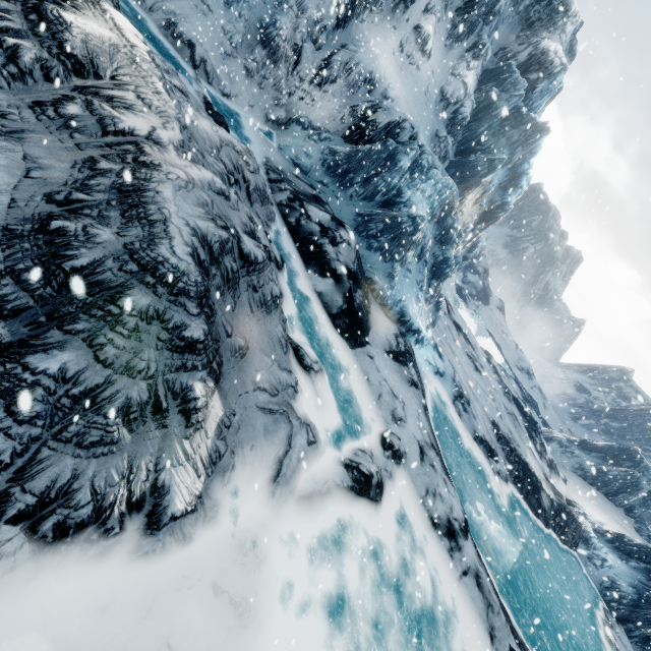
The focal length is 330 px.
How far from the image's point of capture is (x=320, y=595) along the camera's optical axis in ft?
17.6

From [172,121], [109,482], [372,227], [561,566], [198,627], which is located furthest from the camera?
[561,566]

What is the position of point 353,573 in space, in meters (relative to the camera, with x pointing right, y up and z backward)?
(0.52, -4.64, -6.10)

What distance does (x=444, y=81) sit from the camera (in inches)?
985

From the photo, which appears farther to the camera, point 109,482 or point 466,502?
point 466,502

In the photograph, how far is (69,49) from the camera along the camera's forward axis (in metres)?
4.76

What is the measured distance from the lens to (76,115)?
15.0ft

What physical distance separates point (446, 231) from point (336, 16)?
1191 centimetres

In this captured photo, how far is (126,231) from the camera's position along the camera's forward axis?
3.97m

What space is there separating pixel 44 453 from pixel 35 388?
63cm

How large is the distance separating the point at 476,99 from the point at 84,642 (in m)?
35.8

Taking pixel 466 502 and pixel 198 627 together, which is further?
pixel 466 502

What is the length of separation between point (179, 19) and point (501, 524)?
22709 millimetres

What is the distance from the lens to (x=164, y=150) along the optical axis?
5.24 metres

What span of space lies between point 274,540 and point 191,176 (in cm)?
594

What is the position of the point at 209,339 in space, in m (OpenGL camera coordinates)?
(-1.65, -0.19, -4.60)

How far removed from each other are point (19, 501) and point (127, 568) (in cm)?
136

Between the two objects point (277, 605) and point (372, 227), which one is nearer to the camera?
point (277, 605)

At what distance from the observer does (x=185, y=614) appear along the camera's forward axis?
12.1 ft

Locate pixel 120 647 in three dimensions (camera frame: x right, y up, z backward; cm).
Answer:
(-198, -312, -315)

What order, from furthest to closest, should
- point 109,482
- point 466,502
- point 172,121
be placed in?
point 466,502 > point 172,121 > point 109,482

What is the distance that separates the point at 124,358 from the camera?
3.66 metres

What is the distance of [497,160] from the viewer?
26969mm
